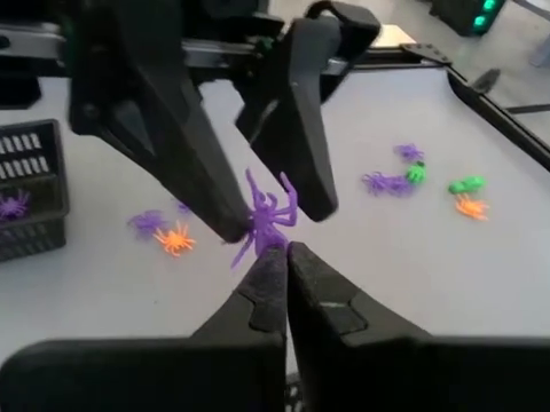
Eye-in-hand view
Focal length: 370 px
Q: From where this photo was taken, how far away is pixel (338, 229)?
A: 32.1 centimetres
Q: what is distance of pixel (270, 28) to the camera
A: 17.8 centimetres
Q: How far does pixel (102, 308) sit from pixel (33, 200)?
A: 11.9 centimetres
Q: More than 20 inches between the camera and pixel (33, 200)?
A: No
